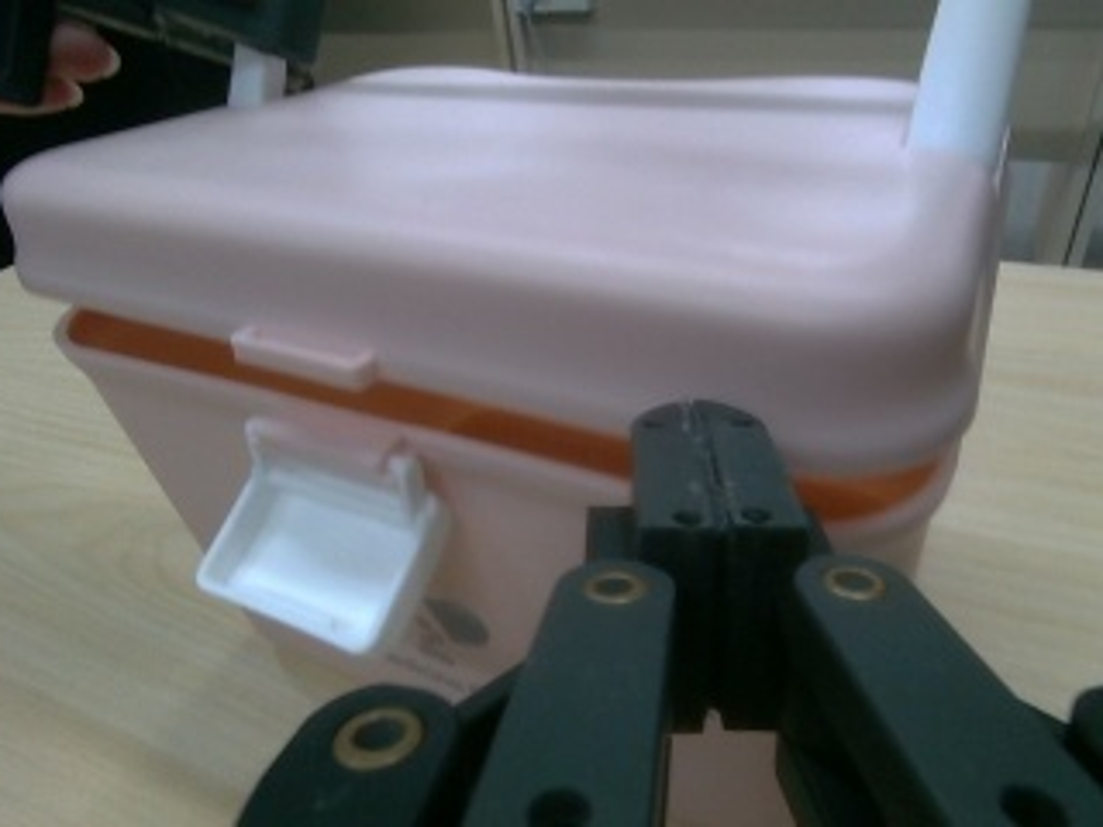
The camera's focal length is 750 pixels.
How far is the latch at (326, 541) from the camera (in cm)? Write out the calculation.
Actual size ~ 3.7 cm
Opposite edges: (297, 628), (361, 439)
Size in the image = sqrt((361 - 297)**2 + (628 - 439)**2) = 200 px
Distance = focal length * actual size / size in the image = 750 * 3.7 / 200 = 13.9 cm
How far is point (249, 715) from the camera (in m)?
0.24
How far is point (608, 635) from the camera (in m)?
0.06
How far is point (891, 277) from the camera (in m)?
0.09
